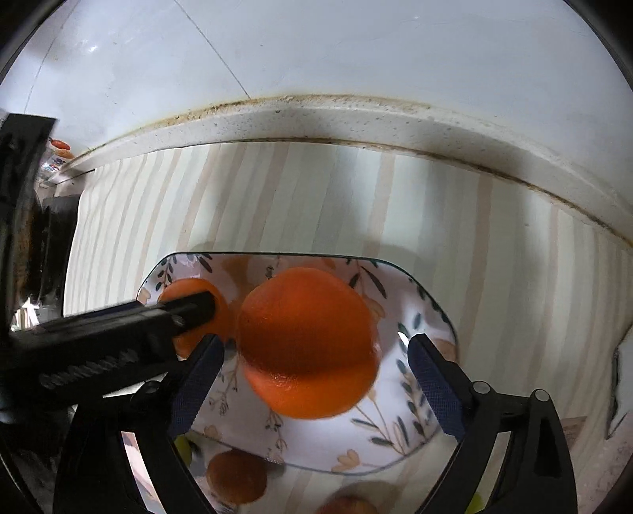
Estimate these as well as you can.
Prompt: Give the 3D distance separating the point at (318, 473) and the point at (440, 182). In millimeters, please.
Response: 267

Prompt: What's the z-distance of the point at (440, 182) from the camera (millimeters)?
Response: 167

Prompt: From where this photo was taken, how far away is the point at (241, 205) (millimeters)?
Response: 206

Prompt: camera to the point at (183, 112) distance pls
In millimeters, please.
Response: 189

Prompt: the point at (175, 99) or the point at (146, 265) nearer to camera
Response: point at (175, 99)

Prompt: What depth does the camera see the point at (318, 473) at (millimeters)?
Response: 159

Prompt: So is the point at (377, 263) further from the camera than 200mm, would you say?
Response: No.

